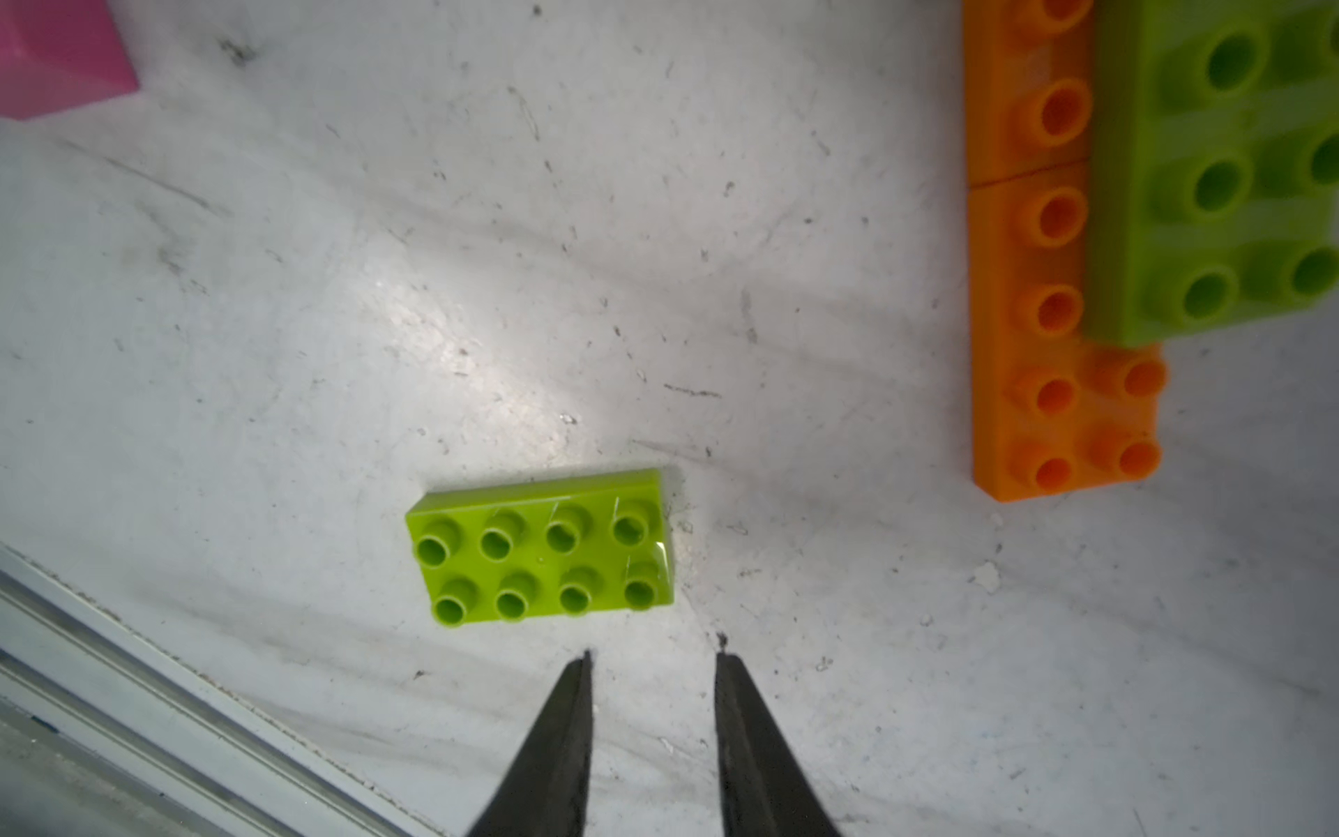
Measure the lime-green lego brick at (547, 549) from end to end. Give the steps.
Physical span ≈ 6.0 cm
Edge pixels: (419, 564), (666, 537)
Span in the image = √((666 - 419)² + (564 - 537)²) = 248 px
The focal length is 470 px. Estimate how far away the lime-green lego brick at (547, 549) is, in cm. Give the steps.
Depth = focal length × physical span / span in the image = 470 × 6.0 / 248 = 11.4 cm
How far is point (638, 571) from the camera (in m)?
0.11
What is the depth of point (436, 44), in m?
0.09
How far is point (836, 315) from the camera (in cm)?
10.5
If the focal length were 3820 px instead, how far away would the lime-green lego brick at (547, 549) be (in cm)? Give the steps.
Depth = focal length × physical span / span in the image = 3820 × 6.0 / 248 = 92.4 cm
